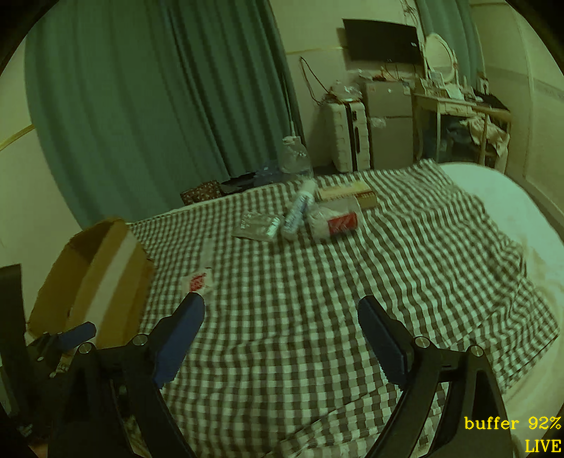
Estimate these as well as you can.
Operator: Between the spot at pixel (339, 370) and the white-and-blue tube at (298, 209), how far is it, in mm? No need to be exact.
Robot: 244 millimetres.
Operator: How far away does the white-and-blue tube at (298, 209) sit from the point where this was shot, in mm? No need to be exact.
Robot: 348 millimetres.
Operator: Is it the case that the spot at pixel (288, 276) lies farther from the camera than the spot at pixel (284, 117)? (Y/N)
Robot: N.
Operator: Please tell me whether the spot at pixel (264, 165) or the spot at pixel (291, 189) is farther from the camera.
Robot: The spot at pixel (264, 165).
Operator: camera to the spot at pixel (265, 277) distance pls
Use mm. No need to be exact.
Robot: 336 millimetres.
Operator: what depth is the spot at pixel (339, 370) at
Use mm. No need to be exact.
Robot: 207 millimetres.
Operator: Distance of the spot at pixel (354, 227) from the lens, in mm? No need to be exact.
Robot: 340 millimetres.
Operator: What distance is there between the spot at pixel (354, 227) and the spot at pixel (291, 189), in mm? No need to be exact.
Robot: 202 millimetres.
